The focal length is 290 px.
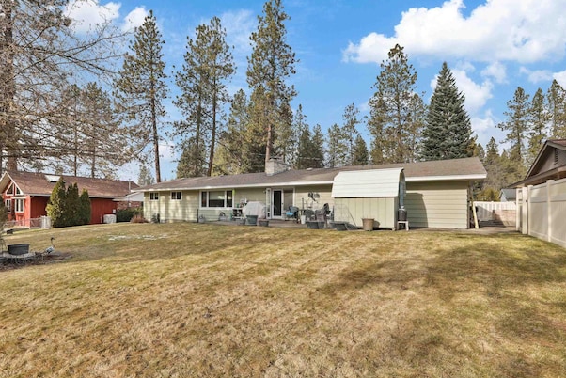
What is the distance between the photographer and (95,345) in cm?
301

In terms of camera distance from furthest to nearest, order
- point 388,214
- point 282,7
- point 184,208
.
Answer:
point 282,7, point 184,208, point 388,214

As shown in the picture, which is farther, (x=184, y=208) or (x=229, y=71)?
(x=229, y=71)

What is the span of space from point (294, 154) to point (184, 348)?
1351 inches

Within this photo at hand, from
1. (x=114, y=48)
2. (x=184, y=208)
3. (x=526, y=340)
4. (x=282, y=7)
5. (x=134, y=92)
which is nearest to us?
(x=526, y=340)

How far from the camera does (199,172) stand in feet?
97.5

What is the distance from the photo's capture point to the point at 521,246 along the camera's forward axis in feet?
22.6

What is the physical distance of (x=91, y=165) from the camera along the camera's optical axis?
4.68 metres

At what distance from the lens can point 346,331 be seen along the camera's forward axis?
10.7 feet

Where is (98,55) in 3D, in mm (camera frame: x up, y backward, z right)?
(1816, -3966, -2509)

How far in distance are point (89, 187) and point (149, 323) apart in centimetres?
2749

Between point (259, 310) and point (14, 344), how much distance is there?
8.72ft

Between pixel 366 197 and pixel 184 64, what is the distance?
2071 centimetres

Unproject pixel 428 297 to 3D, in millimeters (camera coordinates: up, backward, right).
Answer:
(-1523, -4141, 2032)

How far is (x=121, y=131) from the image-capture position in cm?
421

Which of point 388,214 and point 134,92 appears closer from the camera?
point 134,92

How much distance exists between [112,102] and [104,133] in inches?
20.5

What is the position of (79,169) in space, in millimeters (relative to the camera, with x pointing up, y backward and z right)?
(343, -5192, -3643)

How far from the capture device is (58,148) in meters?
3.96

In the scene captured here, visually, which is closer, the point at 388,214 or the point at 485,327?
the point at 485,327

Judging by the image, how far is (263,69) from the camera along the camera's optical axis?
74.8 feet

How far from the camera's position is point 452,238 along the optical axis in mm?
8327

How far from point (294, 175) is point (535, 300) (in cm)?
1266
